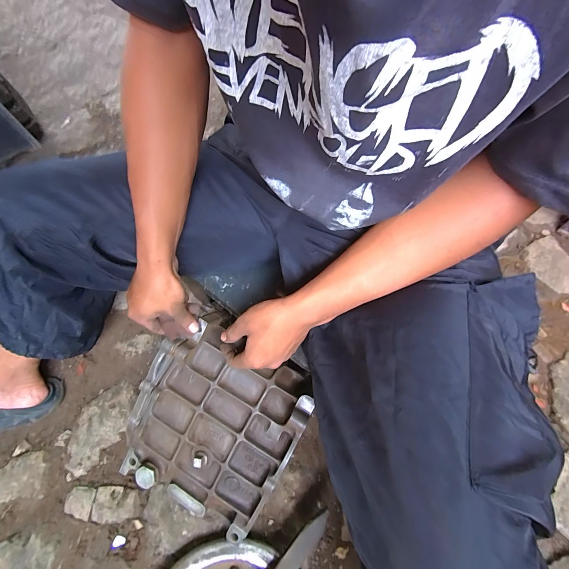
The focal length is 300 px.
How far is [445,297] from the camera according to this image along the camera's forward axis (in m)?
0.293

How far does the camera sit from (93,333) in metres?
0.605

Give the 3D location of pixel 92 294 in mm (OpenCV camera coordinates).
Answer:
(-362, 18, 565)

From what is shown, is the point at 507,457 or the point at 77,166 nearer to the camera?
the point at 507,457

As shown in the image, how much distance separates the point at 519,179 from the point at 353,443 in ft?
0.856

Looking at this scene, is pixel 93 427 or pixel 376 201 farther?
pixel 93 427

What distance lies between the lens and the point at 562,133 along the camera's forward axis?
0.194 metres

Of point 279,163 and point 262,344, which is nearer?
point 279,163

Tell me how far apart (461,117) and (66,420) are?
0.839 m

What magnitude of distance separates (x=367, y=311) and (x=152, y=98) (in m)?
0.321

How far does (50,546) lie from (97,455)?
0.156m

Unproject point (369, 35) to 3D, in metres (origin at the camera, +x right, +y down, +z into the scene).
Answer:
(0.044, -0.128, 0.154)

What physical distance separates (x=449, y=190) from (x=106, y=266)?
19.44 inches

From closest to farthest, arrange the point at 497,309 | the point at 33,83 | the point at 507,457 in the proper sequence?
1. the point at 507,457
2. the point at 497,309
3. the point at 33,83

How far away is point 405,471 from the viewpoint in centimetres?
21.7

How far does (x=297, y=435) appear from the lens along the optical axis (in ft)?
1.403

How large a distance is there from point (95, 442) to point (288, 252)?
0.567 m

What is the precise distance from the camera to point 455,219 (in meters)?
0.271

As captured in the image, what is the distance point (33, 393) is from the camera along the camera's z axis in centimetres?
60.3

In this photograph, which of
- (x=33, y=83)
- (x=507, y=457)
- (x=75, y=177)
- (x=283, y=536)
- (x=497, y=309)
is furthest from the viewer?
(x=33, y=83)

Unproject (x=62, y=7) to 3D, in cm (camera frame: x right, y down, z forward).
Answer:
(-93.9, -117.1, 126.4)

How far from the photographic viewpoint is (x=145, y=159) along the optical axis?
1.110ft

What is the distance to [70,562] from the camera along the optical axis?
0.543 metres
